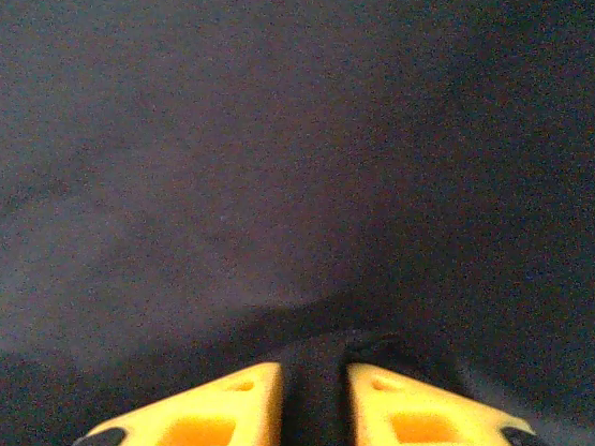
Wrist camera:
* **the surface at (584, 26) depth from viewpoint:** 4.3 in
* **the surface at (531, 337) distance from viewpoint:** 4.5 in
* **measured distance the surface at (584, 26) to the surface at (375, 223):** 3.0 in
* **the surface at (375, 223) depth from viewpoint:** 5.1 in
* **the surface at (363, 280) depth (from camera):** 5.1 in
* **depth to the surface at (493, 439):** 2.4 in
